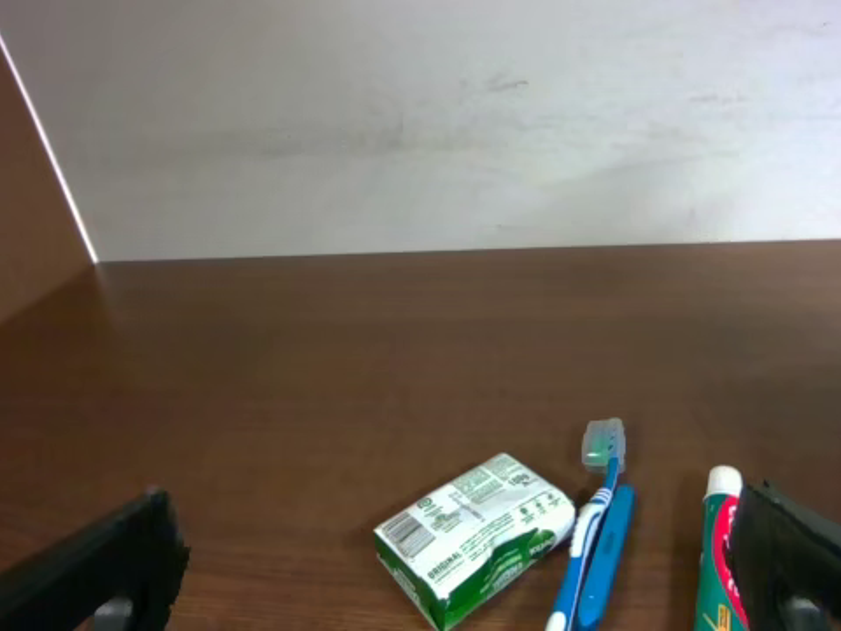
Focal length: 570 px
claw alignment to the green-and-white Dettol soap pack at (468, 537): 0.004 m right, then 0.131 m down.
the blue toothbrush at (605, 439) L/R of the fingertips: Right.
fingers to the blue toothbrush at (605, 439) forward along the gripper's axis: 0.197 m.
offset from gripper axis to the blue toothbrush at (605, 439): 0.084 m right, then 0.139 m down.
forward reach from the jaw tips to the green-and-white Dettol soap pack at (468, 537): 0.116 m.
